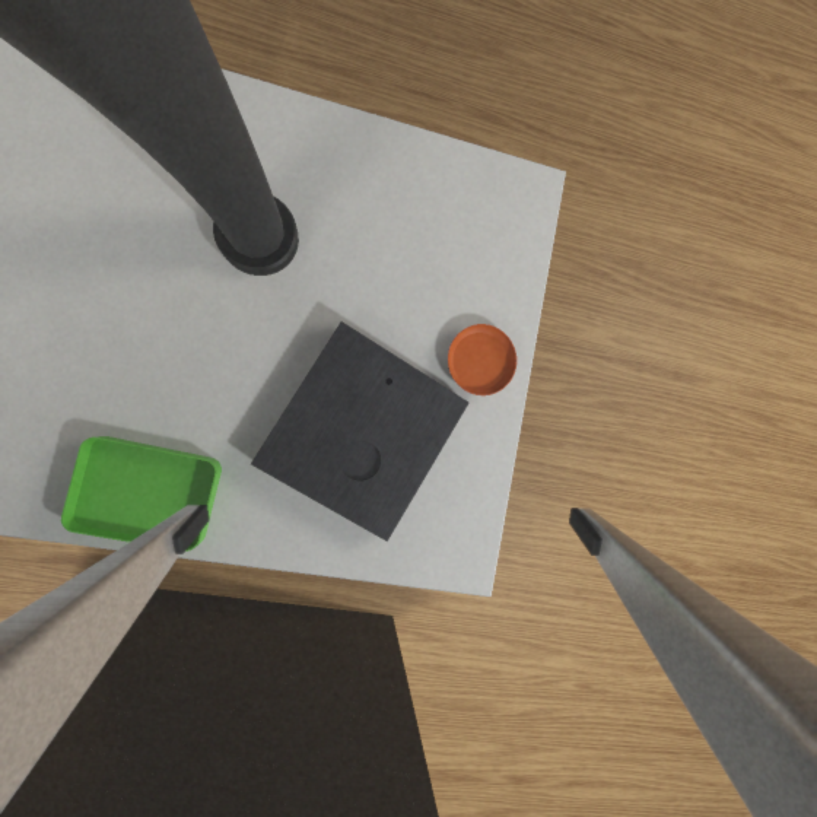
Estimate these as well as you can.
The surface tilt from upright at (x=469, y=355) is 90 degrees.
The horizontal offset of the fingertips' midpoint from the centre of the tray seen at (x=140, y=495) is 236 millimeters.
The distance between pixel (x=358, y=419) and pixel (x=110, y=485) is 278 millimeters.
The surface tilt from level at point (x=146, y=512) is 0 degrees.
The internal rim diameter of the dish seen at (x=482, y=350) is 85 millimeters.
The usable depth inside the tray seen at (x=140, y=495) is 18 millimeters.
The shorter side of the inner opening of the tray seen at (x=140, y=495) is 98 millimeters.
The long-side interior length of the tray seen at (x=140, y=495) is 135 millimeters.
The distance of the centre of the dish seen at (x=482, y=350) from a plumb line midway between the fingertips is 178 millimeters.
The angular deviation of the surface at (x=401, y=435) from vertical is 90 degrees.
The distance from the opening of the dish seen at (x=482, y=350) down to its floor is 10 millimeters.
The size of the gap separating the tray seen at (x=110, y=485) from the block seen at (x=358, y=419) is 37 millimeters.
